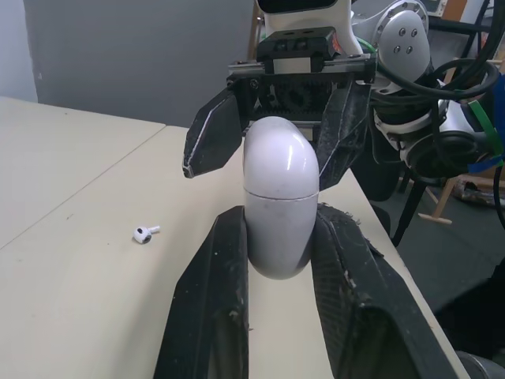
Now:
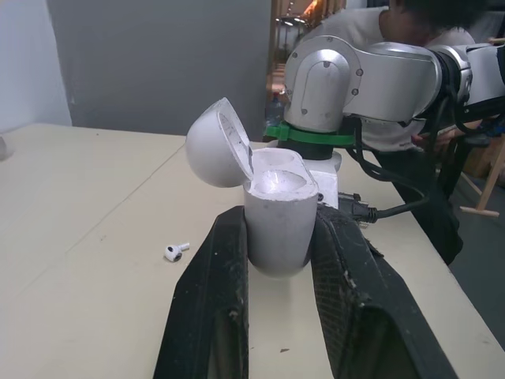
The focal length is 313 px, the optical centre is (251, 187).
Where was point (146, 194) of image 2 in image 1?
[116, 177]
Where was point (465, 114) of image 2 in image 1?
moved
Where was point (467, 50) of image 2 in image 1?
moved
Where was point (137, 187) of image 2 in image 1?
[107, 169]
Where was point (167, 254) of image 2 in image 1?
[136, 236]
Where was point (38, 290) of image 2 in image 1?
out of view
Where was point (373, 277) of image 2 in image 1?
on the gripper
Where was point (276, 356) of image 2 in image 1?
hidden
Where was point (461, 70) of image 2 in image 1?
moved
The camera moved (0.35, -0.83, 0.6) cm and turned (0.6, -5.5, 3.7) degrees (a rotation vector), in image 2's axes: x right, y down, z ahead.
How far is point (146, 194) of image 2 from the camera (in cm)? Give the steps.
In image 1: (116, 177)
Lens distortion: small
Without the rotation = (116, 177) rotated by (-0.6, 5.5, -3.7) degrees = (150, 188)
Parallax in y = 188 - 194 = -6 px, too small to triangulate
Depth: about 41.7 cm
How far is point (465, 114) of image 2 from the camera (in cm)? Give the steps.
In image 1: it moved, so can't triangulate
Depth: about 27.4 cm
